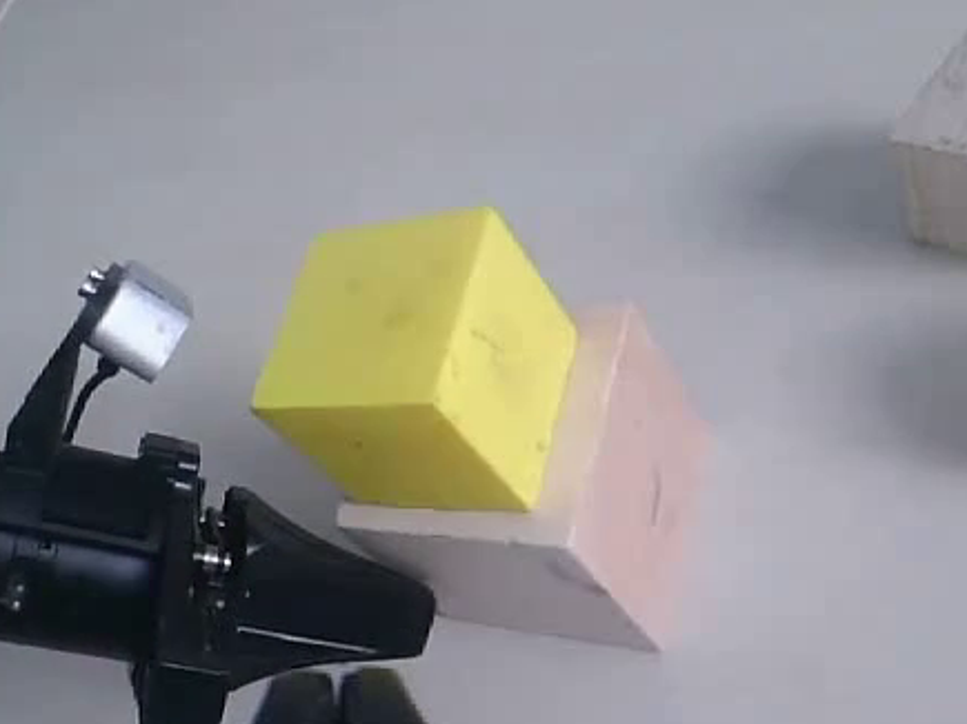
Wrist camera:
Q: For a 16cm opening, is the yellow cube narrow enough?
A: Yes.
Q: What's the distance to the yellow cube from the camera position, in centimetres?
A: 27.9
